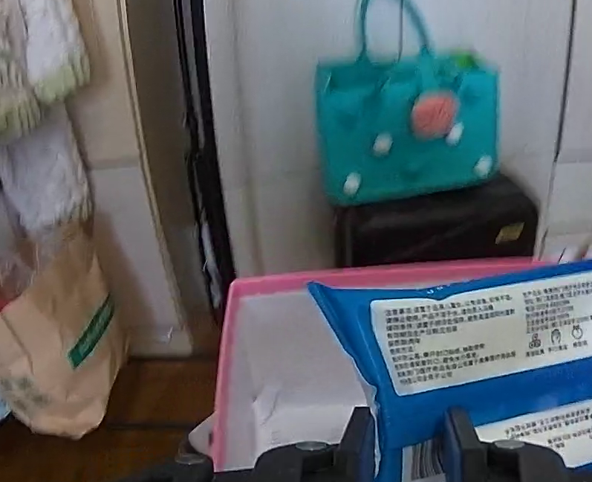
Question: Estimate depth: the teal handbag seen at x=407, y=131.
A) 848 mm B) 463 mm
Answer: A) 848 mm

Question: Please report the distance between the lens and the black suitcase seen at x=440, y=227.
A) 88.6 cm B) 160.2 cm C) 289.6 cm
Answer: A) 88.6 cm

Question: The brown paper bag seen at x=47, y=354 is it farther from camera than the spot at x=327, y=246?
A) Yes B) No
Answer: B) No

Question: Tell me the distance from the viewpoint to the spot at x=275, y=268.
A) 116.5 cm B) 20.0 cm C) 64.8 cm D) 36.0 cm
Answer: A) 116.5 cm

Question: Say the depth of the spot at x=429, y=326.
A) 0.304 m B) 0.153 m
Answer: B) 0.153 m

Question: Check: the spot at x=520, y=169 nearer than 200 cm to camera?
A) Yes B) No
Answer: A) Yes

